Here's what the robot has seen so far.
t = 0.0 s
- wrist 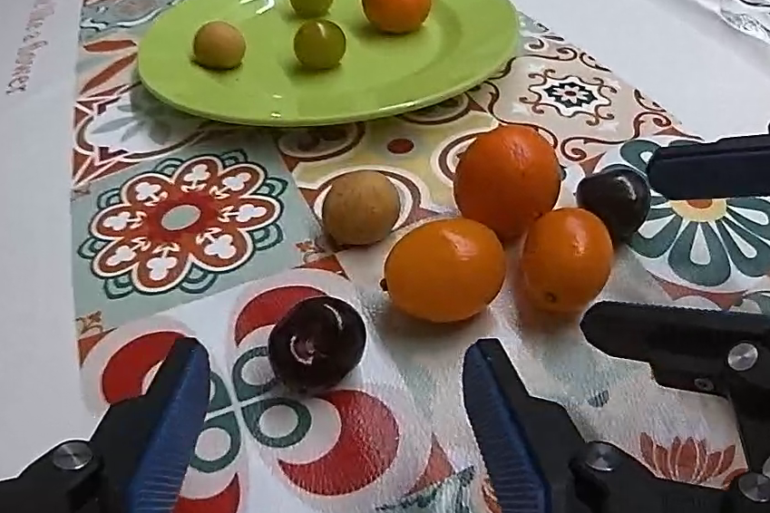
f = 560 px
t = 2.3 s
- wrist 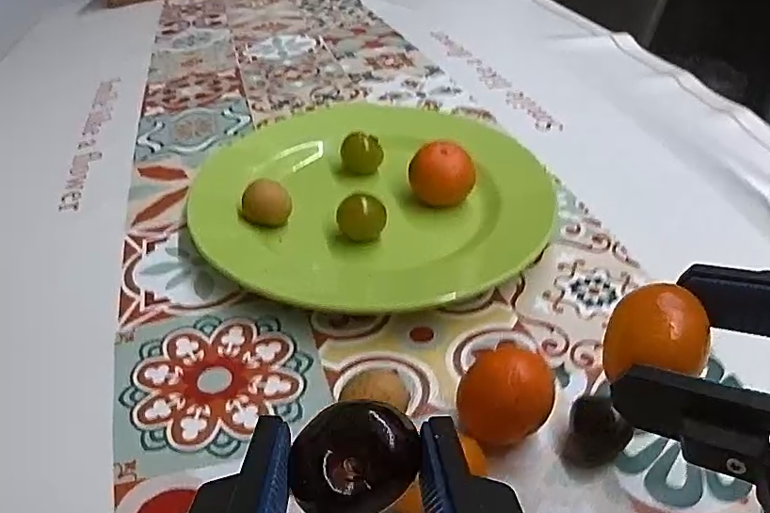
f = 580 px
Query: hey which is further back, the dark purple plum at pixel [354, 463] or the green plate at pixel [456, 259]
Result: the green plate
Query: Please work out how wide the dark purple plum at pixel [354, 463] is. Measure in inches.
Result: 1.1 in
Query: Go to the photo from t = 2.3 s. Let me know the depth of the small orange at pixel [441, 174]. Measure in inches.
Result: 12.9 in
